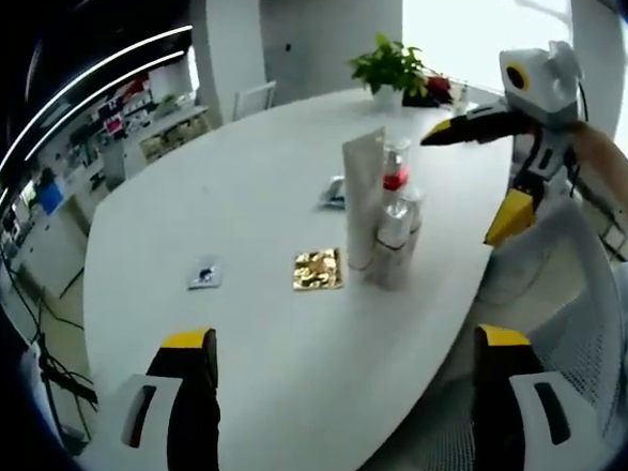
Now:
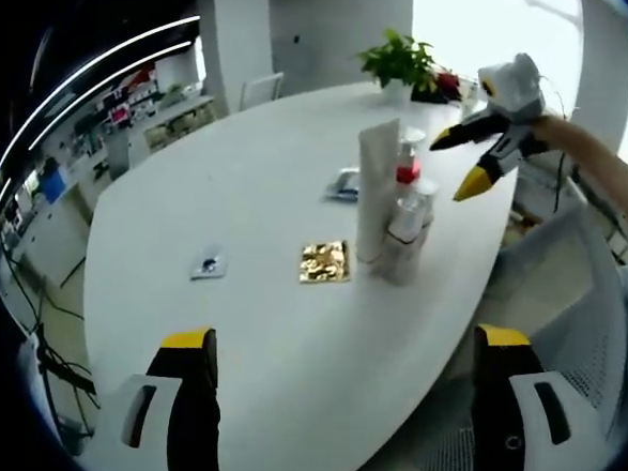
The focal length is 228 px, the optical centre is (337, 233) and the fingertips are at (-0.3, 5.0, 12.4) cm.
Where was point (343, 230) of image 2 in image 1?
[335, 238]
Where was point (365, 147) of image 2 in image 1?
[349, 157]
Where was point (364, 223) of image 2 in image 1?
[353, 230]
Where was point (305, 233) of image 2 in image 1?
[298, 242]
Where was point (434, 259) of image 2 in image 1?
[426, 263]
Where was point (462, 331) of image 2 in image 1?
[456, 333]
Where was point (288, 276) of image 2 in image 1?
[282, 284]
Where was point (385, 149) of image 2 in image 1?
[371, 158]
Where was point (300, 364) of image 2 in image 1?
[296, 369]
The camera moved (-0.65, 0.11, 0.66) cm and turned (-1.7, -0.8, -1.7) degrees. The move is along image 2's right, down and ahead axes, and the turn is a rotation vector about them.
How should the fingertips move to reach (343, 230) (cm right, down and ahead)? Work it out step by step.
In image 1: (335, 238)
Lens distortion: small
Corrected for the turn = (335, 238) rotated by (1.7, 0.8, 1.7) degrees = (338, 231)
Shift in x = 338 - 343 = -5 px, too small to triangulate
Depth by eye: about 33.8 cm
Right of the camera = (x - centre x) * depth / focal length = (343 - 337) * 33.8 / 228 = 0.9 cm
Down from the camera = (y - centre y) * depth / focal length = (230 - 233) * 33.8 / 228 = -0.4 cm
Offset = (right, down, depth) - fingertips = (0.9, -0.4, 33.8) - (-0.3, 5.0, 12.4) = (1.2, -5.4, 21.4) cm
Would closing now pinch that exact spot? no
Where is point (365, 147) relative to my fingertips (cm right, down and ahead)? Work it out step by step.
In image 1: (349, 157)
Lens distortion: small
Corrected for the turn = (349, 157) rotated by (1.7, 0.8, 1.7) degrees = (355, 150)
Shift in x = 355 - 365 = -10 px
Pixels from centre = 355 - 337 = 18 px
Depth = (focal length * move right - pixels from centre * move ahead) / shift = (228 * (-0.65) - 18 * 0.66) / (-10) = (-148.2 - 11.88) / (-10) = -160.08 / (-10) = 16.0 cm
Right of the camera: about 2.0 cm
Down from the camera: about -6.5 cm
Offset = (right, down, depth) - fingertips = (2.0, -6.5, 16.0) - (-0.3, 5.0, 12.4) = (2.3, -11.5, 3.6) cm
Would closing now pinch that exact spot? no
